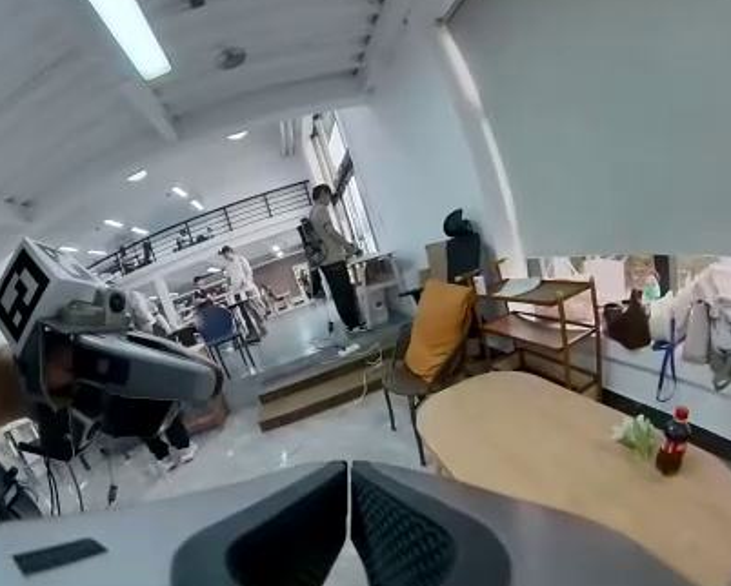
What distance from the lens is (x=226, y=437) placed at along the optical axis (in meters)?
1.917

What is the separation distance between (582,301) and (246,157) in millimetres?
4227

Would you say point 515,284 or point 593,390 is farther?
point 515,284

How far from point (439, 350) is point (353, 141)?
322.7 centimetres

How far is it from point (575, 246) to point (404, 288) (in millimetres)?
1789

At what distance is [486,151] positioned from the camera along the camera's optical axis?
1.723 meters

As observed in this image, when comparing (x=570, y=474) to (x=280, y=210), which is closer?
(x=570, y=474)

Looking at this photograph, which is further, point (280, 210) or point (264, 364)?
point (280, 210)

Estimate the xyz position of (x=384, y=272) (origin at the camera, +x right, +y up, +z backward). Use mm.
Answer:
(213, 235, -3068)

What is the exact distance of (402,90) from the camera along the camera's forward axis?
2.101 meters

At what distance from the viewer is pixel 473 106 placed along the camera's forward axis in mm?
1689

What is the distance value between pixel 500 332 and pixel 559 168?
99.0cm

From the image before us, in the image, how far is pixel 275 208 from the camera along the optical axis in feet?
12.353

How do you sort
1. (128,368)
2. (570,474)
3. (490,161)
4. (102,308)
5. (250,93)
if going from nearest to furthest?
1. (128,368)
2. (102,308)
3. (570,474)
4. (490,161)
5. (250,93)

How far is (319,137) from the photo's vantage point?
449.3 cm

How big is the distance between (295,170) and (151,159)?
2184 mm

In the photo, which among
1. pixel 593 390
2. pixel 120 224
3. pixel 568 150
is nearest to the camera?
pixel 593 390

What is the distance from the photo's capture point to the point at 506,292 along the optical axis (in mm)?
1409

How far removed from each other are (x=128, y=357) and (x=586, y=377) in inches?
66.95

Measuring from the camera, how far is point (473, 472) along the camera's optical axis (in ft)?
1.907

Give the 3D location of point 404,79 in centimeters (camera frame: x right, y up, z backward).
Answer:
(33.1, 177.6, -201.6)

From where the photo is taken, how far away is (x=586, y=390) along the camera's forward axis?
110.1cm

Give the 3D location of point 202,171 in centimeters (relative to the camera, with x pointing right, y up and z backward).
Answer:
(-225.4, 176.2, -342.5)
